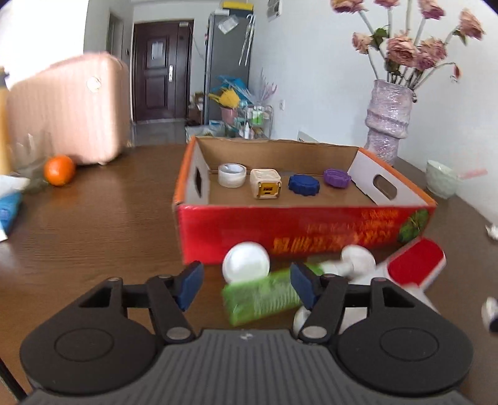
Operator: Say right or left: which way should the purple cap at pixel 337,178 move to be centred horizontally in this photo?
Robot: Left.
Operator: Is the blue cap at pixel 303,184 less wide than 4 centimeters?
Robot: No.
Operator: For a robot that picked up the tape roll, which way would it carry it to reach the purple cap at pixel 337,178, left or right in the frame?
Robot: Right.
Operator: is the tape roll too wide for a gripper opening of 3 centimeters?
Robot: Yes.
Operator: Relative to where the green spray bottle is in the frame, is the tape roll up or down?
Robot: Up.
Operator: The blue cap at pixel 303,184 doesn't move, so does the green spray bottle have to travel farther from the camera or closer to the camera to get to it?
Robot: Farther.
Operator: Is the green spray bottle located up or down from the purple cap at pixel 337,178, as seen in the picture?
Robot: Down.
